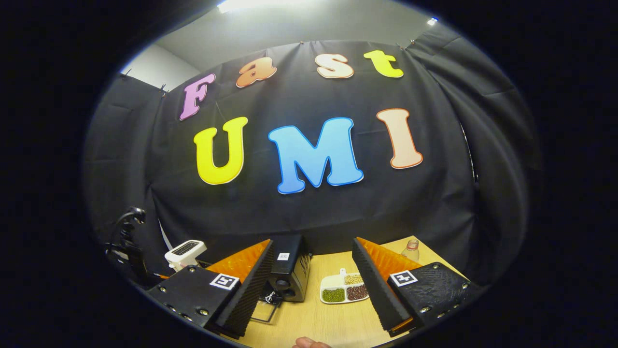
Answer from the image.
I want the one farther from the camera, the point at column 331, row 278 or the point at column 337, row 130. the point at column 337, row 130
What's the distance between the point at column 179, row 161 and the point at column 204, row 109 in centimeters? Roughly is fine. 33 centimeters
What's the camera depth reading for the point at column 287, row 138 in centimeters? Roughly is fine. 56 centimeters
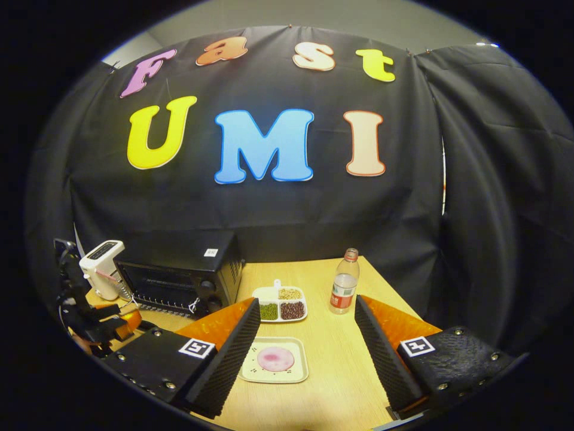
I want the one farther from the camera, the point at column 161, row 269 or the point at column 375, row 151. the point at column 375, row 151
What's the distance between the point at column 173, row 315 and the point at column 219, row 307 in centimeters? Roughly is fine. 19 centimeters
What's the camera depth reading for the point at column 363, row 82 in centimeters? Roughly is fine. 54 centimeters
